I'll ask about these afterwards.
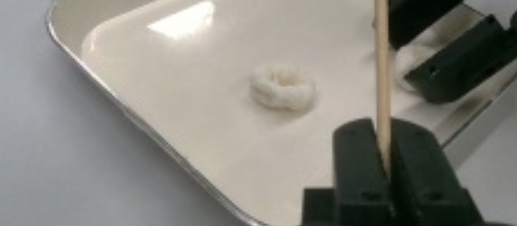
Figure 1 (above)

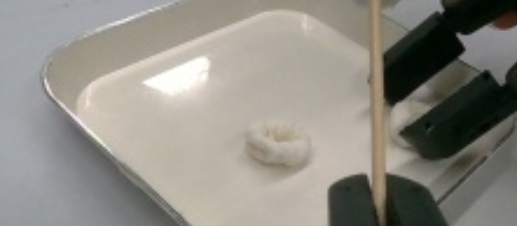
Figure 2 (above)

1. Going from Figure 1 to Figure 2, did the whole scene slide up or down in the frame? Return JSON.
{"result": "down"}
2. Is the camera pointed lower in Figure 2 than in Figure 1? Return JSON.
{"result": "no"}
